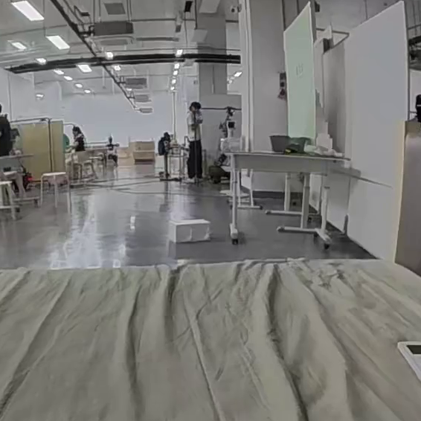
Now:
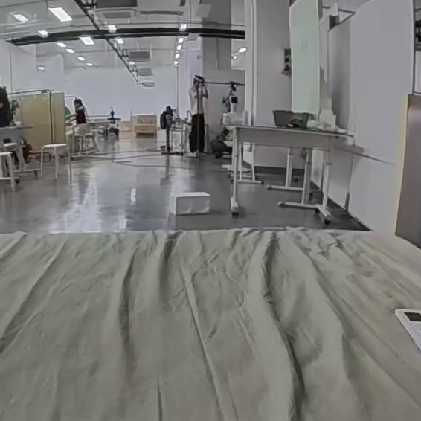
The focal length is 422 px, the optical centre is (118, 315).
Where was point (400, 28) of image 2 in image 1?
[394, 50]
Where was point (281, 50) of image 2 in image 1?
[277, 74]
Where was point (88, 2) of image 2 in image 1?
[85, 30]
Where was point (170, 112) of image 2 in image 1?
[168, 138]
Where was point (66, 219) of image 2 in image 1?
[66, 248]
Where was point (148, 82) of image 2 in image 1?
[145, 108]
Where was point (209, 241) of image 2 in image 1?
[212, 276]
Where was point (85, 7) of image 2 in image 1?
[83, 35]
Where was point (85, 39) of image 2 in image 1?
[83, 66]
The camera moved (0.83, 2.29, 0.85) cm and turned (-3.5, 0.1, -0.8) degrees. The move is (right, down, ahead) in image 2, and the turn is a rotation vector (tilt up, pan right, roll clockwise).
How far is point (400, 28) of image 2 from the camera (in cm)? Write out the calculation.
Match in image 1: (394, 50)
Lens distortion: too large to triangulate
Depth by eye ~ 182.7 cm
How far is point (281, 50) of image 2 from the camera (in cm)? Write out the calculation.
Match in image 1: (277, 74)
Lens distortion: too large to triangulate
Depth by eye ~ 468.5 cm
